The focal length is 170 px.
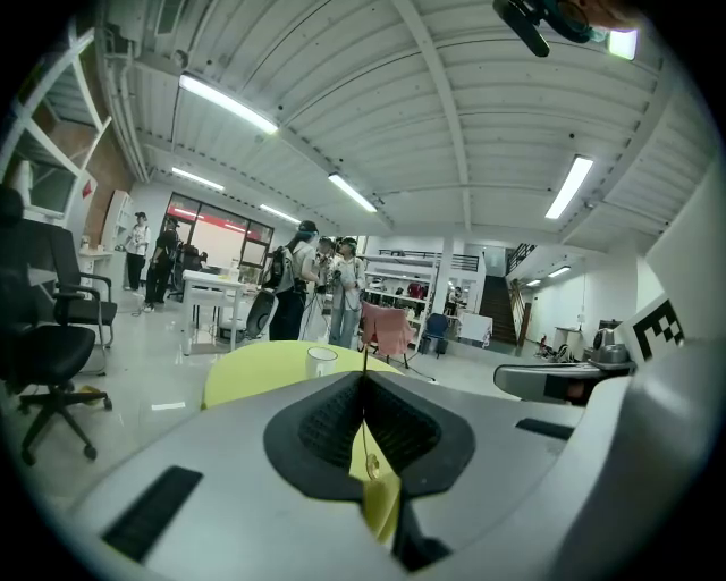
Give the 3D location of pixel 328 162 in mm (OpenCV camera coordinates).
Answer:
(-585, -2216, 2615)

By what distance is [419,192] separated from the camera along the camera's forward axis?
3095 mm

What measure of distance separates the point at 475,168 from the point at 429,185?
90.5 centimetres

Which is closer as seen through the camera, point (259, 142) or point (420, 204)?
point (259, 142)

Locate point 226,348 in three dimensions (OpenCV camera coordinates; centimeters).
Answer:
(-169.8, 76.2, 177.3)

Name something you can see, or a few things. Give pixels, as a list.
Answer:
- thin gold-coloured spoon (369, 460)

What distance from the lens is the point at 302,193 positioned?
156.60 inches

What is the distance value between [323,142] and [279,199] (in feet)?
8.353

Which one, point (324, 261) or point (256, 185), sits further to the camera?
point (256, 185)

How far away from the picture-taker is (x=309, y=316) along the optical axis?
232.8 cm

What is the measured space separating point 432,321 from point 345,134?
12.361ft

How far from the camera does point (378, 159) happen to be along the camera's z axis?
242.0cm

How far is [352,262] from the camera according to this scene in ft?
7.507

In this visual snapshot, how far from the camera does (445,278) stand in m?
3.874

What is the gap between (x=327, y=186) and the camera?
11.530ft

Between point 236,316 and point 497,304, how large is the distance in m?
7.715

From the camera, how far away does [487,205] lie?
111.37 inches

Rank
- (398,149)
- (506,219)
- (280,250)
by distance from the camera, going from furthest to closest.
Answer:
(506,219)
(398,149)
(280,250)
